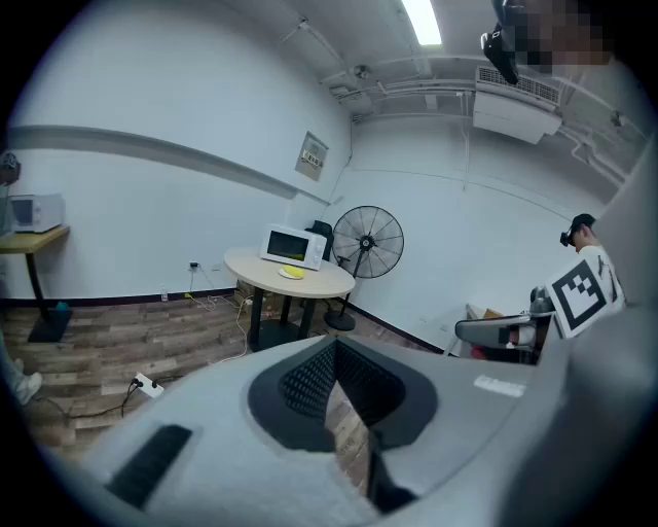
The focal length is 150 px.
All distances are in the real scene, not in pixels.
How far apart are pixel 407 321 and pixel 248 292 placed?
6.471 ft

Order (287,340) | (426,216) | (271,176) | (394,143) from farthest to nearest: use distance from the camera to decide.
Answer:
(394,143) > (426,216) > (271,176) > (287,340)

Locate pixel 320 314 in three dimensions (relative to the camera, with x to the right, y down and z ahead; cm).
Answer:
(-16.0, 68.4, 193.3)

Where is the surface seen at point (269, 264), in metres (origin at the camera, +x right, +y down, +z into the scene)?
(-0.424, 0.018, 1.006)

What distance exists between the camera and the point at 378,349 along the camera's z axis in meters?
0.086

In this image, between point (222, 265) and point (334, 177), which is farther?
point (334, 177)

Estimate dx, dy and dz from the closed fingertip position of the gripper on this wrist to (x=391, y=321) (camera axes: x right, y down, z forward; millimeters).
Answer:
(793, 773, 1866)

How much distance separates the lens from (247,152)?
1.231 metres

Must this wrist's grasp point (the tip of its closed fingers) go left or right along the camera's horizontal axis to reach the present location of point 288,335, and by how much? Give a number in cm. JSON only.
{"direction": "left", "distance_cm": 43.3}

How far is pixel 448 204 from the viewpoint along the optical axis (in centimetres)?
154.5

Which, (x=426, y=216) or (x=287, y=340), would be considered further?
(x=426, y=216)

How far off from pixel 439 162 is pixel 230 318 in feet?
9.893

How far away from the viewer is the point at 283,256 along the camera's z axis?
107.8 cm

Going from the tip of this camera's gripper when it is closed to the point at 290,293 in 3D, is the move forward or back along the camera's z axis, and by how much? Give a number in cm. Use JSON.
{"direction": "forward", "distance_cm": 61.4}

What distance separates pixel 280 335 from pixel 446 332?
193.1 cm

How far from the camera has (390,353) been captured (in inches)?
3.16

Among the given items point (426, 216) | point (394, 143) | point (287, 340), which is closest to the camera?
point (287, 340)

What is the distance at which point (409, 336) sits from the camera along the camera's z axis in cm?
182.0

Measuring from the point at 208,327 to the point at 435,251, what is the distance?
8.235 ft

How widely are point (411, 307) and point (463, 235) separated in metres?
1.077

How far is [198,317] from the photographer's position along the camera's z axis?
45.94 inches

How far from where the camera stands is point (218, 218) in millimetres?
1384

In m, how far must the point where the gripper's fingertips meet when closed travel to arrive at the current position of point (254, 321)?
1.262

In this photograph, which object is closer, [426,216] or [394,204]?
[426,216]

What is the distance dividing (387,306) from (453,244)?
1150mm

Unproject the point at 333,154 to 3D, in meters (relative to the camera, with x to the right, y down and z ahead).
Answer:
(0.014, -1.614, 2.084)

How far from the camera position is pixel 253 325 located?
44.21 inches
